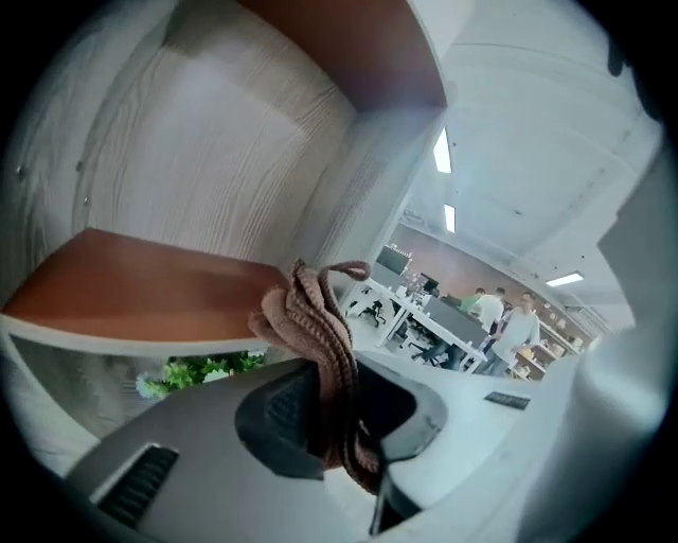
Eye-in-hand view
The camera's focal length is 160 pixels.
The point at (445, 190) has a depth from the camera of 247.9 cm.
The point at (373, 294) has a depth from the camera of 278.9 cm.
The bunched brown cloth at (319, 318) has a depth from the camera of 9.5 cm.
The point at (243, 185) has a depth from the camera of 15.8 cm.
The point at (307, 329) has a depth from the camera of 9.3 cm.
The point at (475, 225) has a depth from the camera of 287.4 cm.
